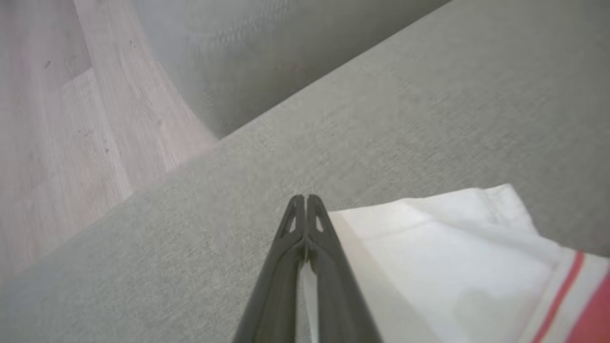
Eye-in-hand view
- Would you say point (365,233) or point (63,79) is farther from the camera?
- Point (63,79).
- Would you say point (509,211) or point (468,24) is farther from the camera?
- Point (468,24).
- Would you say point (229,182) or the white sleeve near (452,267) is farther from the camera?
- Point (229,182).
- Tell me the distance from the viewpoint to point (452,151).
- About 13.6 centimetres.
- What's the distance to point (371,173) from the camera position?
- About 13.9 centimetres.
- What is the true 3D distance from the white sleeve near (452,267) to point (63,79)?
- About 110.3 centimetres.
